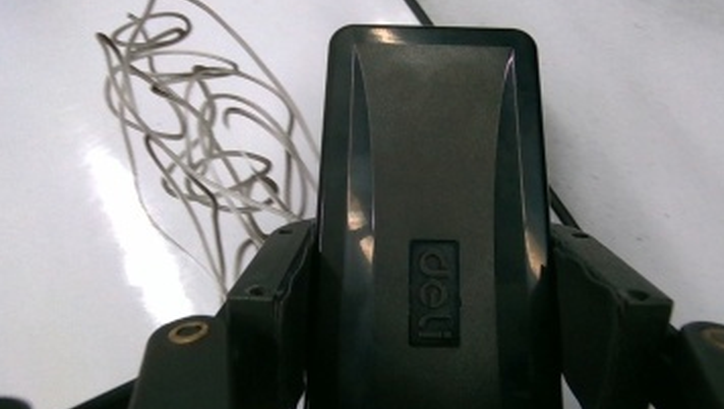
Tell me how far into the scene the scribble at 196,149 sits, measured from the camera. 129 mm
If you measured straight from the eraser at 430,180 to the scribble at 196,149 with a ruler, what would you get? 77 mm
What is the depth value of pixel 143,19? 144 mm
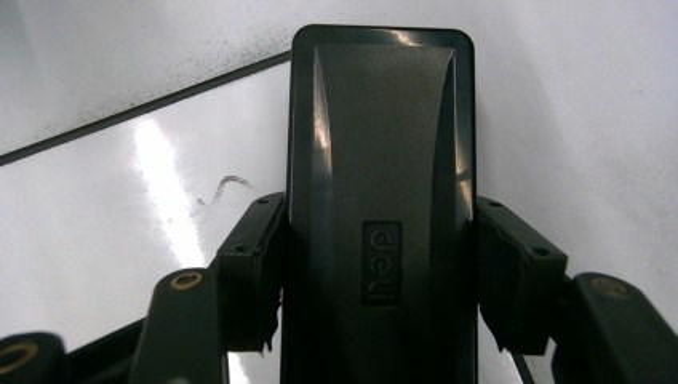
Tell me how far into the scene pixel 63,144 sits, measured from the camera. 115 mm
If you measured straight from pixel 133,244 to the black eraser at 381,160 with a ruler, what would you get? 87 mm
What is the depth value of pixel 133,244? 113 mm
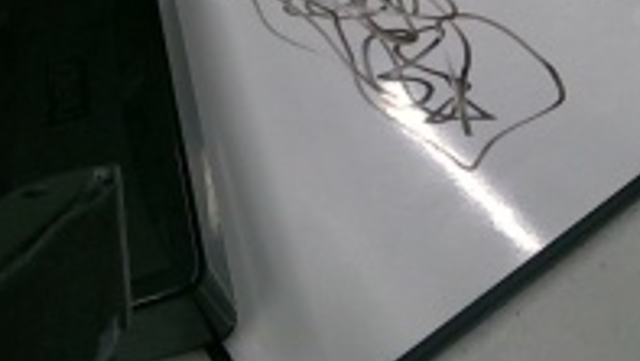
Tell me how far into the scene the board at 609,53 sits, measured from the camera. 187 mm
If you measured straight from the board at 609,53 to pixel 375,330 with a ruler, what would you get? 100 mm
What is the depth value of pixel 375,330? 156 mm
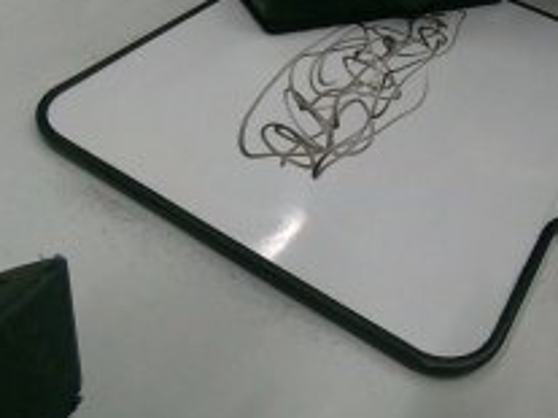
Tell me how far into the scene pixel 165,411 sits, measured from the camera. 134 mm
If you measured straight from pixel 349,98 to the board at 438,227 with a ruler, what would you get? 64 mm
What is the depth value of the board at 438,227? 176 mm
